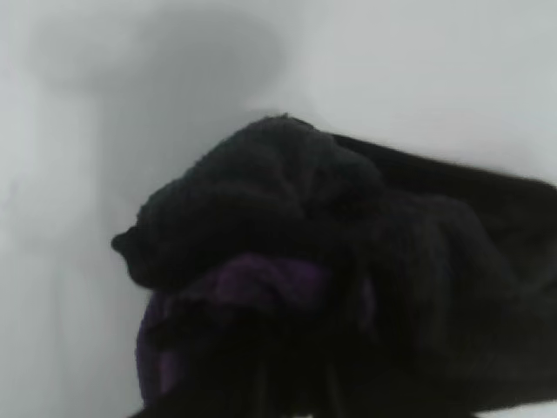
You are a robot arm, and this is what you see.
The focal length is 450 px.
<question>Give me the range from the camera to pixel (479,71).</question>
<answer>Approx. 5.5 inches</answer>
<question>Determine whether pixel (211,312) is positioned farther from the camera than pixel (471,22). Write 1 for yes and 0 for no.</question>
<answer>0</answer>
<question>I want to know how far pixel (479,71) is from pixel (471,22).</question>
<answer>Approx. 0.7 inches</answer>
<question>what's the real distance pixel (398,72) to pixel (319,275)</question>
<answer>Approx. 3.1 inches</answer>
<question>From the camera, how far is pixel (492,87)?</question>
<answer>Approx. 5.5 inches</answer>
